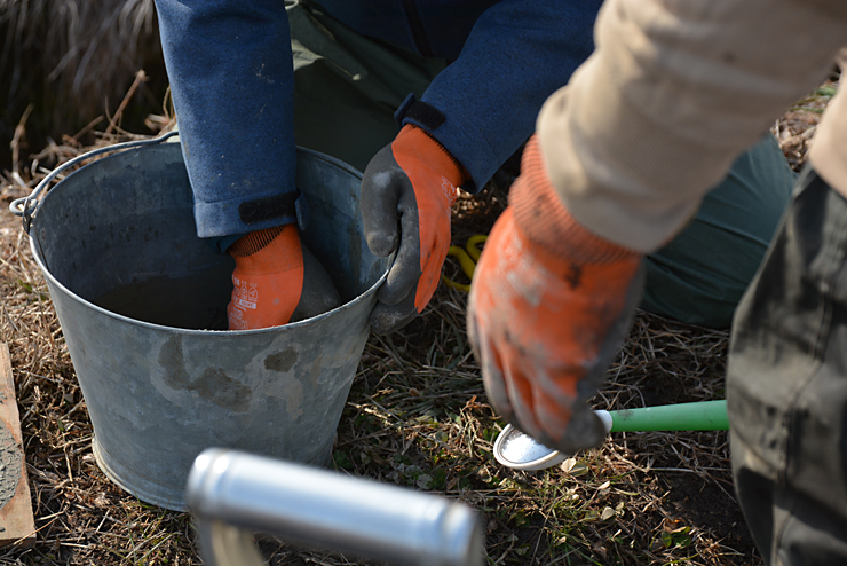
Say whether the orange work glove at pixel (x=548, y=313) is located less than 0.4m from the camera that shot this. Yes or no?
no
I want to know how far the bucket rim at pixel (x=198, y=330) is from the camera. Tell me briefly.
Maybe 0.798m.
Quick one: the spot at pixel (x=216, y=207) or the spot at pixel (x=586, y=380), which is farther out from the camera? Tell me briefly.
Looks like the spot at pixel (x=216, y=207).
